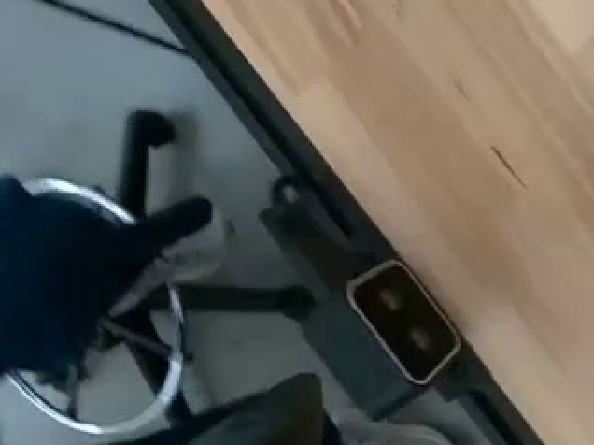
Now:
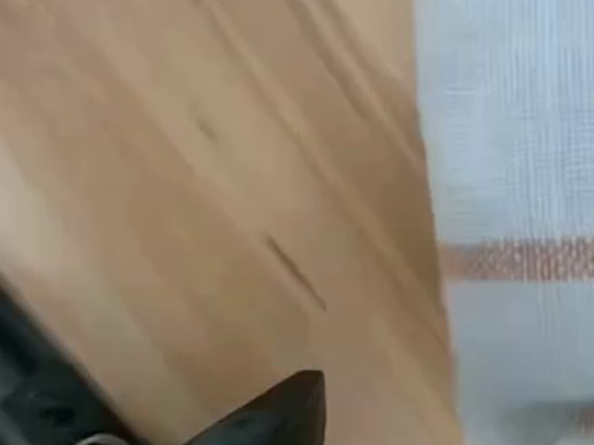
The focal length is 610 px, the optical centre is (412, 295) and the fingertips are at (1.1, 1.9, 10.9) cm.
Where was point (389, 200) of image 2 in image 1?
[565, 122]
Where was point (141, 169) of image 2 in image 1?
[422, 113]
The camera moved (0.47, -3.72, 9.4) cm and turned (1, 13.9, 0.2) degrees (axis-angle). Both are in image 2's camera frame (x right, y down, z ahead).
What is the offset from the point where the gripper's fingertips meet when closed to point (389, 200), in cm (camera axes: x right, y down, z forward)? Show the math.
Same point in image 1: (565, 122)
Lens distortion: small
With the camera's turn undone = (565, 122) rotated by (-1, -13.9, -0.2) degrees = (413, 138)
Parallax in y = 138 - 200 = -62 px
Pixels from centre = 138 - 295 = -157 px
Depth = (focal length * move down - pixels from centre * move ahead) / parallax = (610 * (-3.72) - (-157) * 9.4) / (-62) = (-2269.2 - (-1475.8)) / (-62) = -793.4 / (-62) = 12.8 cm
Right of the camera = (x - centre x) * depth / focal length = (389 - 412) * 12.8 / 610 = -0.5 cm
Down from the camera = (y - centre y) * depth / focal length = (200 - 295) * 12.8 / 610 = -2.0 cm
Offset = (right, down, depth) - fingertips = (-0.5, -2.0, 12.8) - (1.1, 1.9, 10.9) = (-1.6, -3.9, 1.9) cm
Between the fingers? no
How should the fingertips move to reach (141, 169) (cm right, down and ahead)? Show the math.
Same point in image 1: (422, 113)
Lens distortion: small
With the camera's turn undone = (422, 113) rotated by (-1, -13.9, -0.2) degrees = (271, 120)
Parallax in x = 271 - 141 = 130 px
Pixels from centre = 271 - 412 = -141 px
Depth = (focal length * move right - pixels from centre * move ahead) / parallax = (610 * 0.47 - (-141) * 9.4) / 130 = (286.7 - (-1325.4)) / 130 = 1612.1 / 130 = 12.4 cm
Right of the camera = (x - centre x) * depth / focal length = (141 - 412) * 12.4 / 610 = -5.5 cm
Down from the camera = (y - centre y) * depth / focal length = (169 - 295) * 12.4 / 610 = -2.6 cm
Offset = (right, down, depth) - fingertips = (-5.5, -2.6, 12.4) - (1.1, 1.9, 10.9) = (-6.6, -4.5, 1.5) cm
Between the fingers? no
